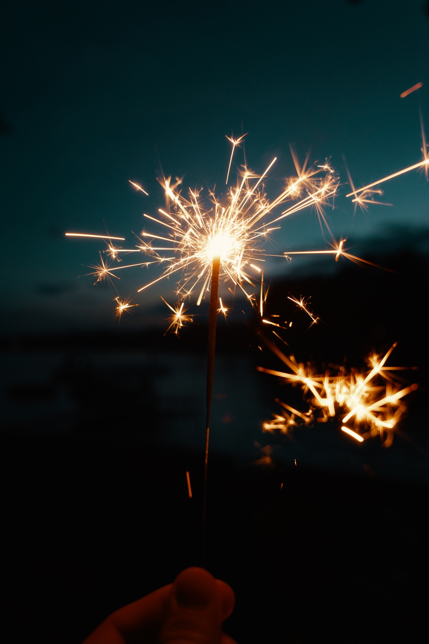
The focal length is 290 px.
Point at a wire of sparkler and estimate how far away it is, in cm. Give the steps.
Position in the image: (210, 376)
Edges: (203, 557), (218, 255)
Apparent span = √((218 - 203)² + (557 - 255)²) = 302 px
Actual span ≈ 13.0 cm
Distance from the camera = focal length × actual span / apparent span = 290 × 13.0 / 302 = 12.5 cm
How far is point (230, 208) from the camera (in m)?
0.188
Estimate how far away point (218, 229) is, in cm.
17.8
